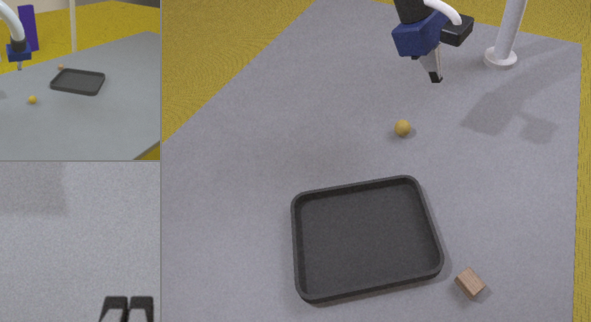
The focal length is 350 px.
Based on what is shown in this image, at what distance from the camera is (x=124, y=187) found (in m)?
0.268

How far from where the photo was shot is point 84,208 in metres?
0.277

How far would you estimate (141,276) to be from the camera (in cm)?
26.4

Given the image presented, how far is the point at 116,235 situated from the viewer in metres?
0.270

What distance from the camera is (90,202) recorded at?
0.904 ft
